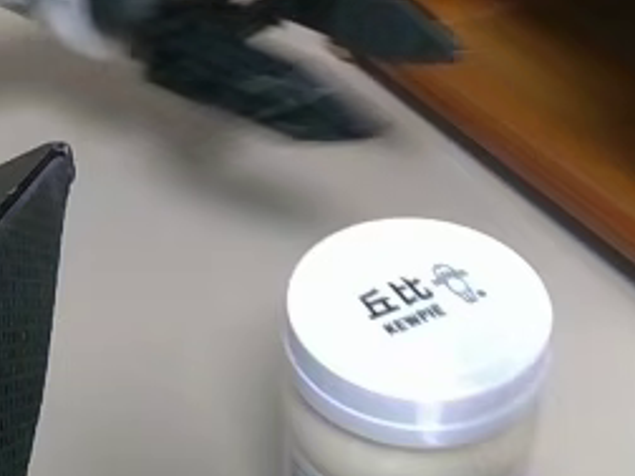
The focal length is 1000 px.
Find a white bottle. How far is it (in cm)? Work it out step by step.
Location: (419, 321)
Edge pixels: (284, 415), (534, 418)
Size in pixels = √((534 − 284)² + (418 − 415)²) = 250 px
Physical size ≈ 5.2 cm
Depth = focal length × physical size / size in pixels = 1000 × 5.2 / 250 = 20.8 cm
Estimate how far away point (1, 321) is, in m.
0.085
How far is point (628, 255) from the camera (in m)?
0.335
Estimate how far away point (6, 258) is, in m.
0.088
